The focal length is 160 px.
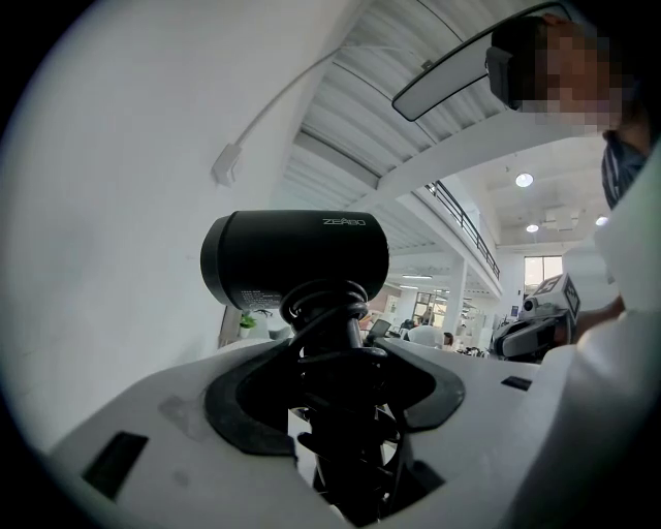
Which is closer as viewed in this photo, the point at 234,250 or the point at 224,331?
the point at 234,250

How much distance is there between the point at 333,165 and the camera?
5.133 feet

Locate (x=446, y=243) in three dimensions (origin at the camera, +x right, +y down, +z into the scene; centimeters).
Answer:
(189.7, -35.7, 223.9)

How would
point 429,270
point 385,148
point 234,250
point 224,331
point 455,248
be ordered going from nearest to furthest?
point 234,250 → point 224,331 → point 385,148 → point 455,248 → point 429,270

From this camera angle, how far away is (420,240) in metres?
2.909

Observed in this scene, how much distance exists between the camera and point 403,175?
1454mm

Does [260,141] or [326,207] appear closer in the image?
[260,141]

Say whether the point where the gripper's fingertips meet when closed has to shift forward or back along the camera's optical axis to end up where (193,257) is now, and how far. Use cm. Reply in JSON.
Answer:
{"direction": "forward", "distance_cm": 24.5}

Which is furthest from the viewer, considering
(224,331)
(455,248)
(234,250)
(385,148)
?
(455,248)

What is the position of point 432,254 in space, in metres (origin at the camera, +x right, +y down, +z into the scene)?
(2.141, -0.217, 3.009)

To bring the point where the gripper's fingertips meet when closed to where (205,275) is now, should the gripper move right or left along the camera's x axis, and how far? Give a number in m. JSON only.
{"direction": "left", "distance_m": 0.106}

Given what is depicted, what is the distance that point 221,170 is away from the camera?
295mm

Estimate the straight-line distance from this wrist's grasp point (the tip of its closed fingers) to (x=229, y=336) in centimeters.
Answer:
143.2

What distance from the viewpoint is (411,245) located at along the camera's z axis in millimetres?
3272

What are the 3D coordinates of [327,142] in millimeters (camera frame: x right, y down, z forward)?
(-48, -1362, 1467)

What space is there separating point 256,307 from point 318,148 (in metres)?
1.889

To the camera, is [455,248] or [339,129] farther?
[455,248]

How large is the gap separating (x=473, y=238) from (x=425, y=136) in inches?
134.40

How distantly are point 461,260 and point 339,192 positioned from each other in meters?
2.609

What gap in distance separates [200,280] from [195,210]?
29.1cm

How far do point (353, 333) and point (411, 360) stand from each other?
0.038 meters

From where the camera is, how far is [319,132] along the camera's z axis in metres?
1.365

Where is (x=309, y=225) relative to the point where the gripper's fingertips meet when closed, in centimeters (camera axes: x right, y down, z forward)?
(-2.4, -8.0, -0.5)

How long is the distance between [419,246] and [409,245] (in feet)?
0.771

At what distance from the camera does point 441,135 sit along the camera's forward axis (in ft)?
3.193

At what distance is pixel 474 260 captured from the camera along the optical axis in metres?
2.706

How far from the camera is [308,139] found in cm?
142.5
